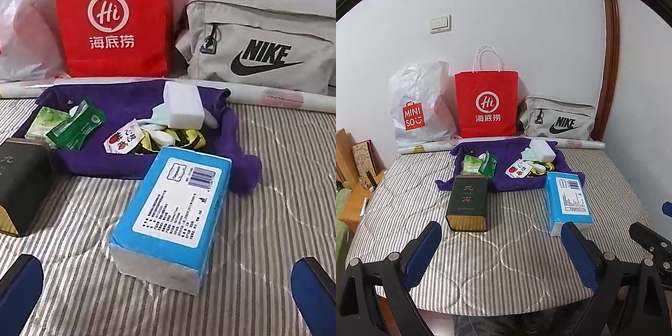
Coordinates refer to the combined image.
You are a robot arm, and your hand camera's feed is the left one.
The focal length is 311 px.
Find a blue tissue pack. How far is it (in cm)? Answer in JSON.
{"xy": [174, 217], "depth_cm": 30.2}
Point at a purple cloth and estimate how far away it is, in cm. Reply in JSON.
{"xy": [121, 164], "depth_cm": 41.2}
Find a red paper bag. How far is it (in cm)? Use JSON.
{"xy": [114, 18], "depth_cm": 55.9}
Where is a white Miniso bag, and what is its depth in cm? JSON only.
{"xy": [1, 21], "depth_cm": 51.5}
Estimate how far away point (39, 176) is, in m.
0.381
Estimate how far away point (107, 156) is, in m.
0.411
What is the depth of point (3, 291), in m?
0.082
